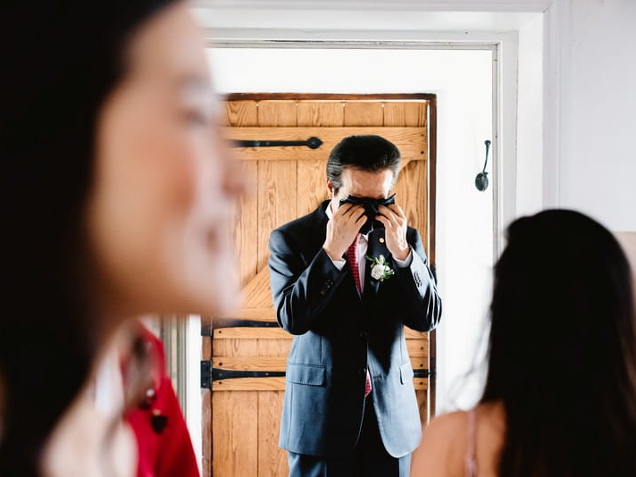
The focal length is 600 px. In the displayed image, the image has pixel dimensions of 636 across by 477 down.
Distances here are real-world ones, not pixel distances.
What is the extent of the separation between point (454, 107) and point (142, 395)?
103 inches

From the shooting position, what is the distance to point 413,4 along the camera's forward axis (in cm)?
162

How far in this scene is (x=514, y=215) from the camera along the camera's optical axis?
184 centimetres

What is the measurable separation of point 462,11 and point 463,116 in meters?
0.93

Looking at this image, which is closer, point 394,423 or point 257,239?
point 394,423

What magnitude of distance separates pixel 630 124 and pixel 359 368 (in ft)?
3.32

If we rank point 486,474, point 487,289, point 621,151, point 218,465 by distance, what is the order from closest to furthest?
1. point 486,474
2. point 621,151
3. point 487,289
4. point 218,465

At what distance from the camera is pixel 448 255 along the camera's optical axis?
9.00 ft

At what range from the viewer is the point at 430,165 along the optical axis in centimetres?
294

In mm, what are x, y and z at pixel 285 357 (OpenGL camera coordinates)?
(-160, -586, -2946)

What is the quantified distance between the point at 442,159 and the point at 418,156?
5.7 inches

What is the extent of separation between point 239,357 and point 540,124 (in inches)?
73.7

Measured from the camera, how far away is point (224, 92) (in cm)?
277

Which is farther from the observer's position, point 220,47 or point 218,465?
point 218,465

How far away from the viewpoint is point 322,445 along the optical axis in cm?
169

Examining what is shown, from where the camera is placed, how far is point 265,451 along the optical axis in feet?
9.69

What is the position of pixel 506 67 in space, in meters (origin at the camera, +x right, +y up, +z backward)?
(0.57, 0.51, -1.80)

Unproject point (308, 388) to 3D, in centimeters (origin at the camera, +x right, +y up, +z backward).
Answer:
(-3, -44, -175)

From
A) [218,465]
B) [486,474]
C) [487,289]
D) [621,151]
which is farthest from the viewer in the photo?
[218,465]

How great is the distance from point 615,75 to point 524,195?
0.40 metres

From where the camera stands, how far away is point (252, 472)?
116 inches

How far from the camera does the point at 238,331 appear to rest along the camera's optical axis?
9.72 feet

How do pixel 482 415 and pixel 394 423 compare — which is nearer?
pixel 482 415
